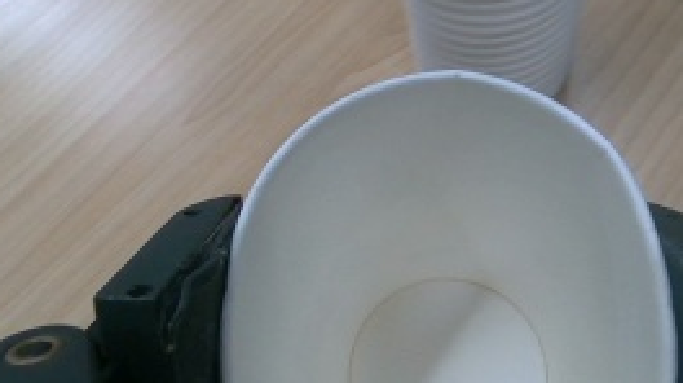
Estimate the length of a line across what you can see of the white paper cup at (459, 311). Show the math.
True span ≈ 6.9 cm
Opposite edges: (226, 311), (671, 311)
Span in the image = 671 - 226 = 445 px
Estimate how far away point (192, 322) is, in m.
0.078
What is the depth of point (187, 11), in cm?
32.2
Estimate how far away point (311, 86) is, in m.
0.282
